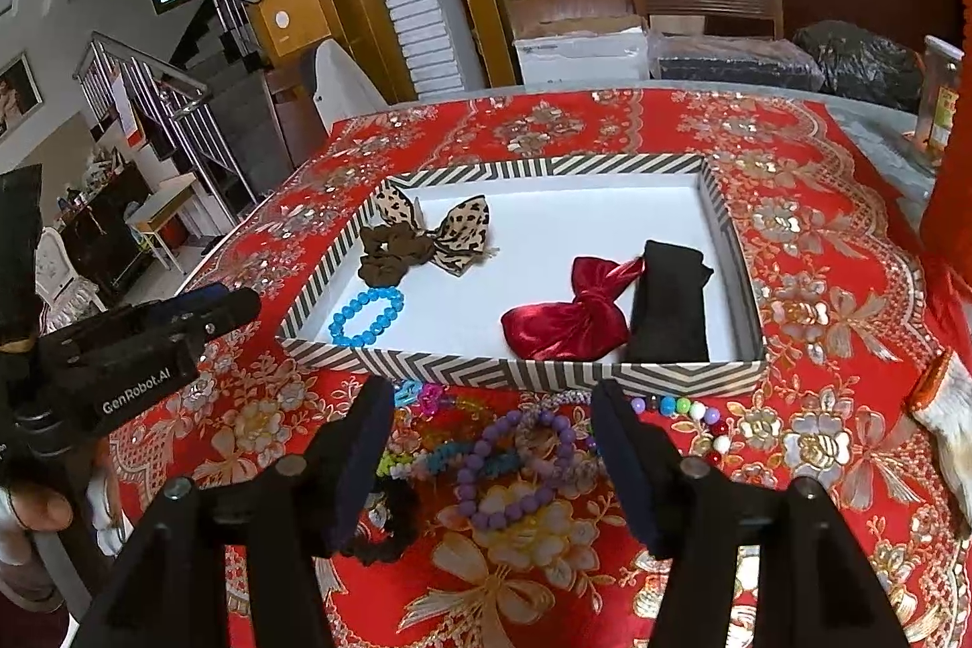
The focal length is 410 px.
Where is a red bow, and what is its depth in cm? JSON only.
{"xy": [586, 328], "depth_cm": 24.2}
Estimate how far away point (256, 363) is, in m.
0.323
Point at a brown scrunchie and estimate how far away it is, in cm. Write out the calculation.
Location: (393, 248)
Edges: (362, 256), (433, 252)
Span in the image = sqrt((433 - 362)^2 + (256 - 252)^2) = 71 px
Actual span: about 6.3 cm
Depth = focal length * actual span / span in the image = 410 * 6.3 / 71 = 36.4 cm
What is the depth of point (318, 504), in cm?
6.4
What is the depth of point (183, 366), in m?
0.124
